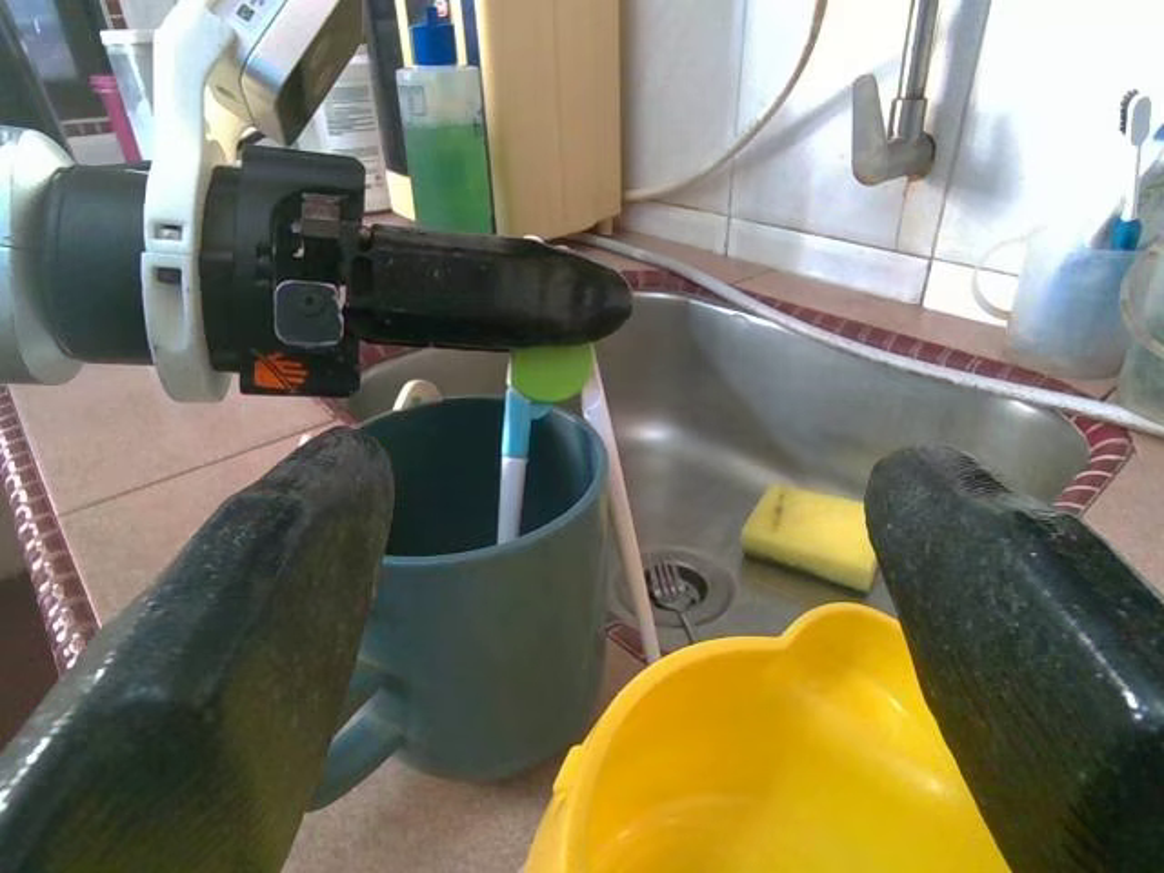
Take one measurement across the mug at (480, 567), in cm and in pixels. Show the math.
True span ≈ 10.5 cm
Edges: (452, 777), (501, 417)
Apparent span = √((501 − 452)² + (777 − 417)²) = 363 px
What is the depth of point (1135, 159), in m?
0.369
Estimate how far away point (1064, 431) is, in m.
0.410
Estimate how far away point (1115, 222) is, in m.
0.399
